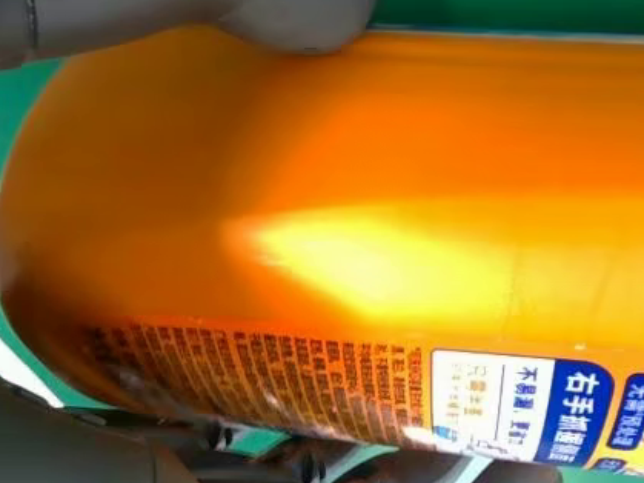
### Could you estimate how far the bottle located at <512, 219> is from the camera? In centimetres, please. A rough figure will do.
Roughly 10 cm

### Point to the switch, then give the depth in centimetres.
I don't see a switch.

### i need the depth for the point at <214, 182>
In centimetres, please. A rough figure will do.
Roughly 11 cm

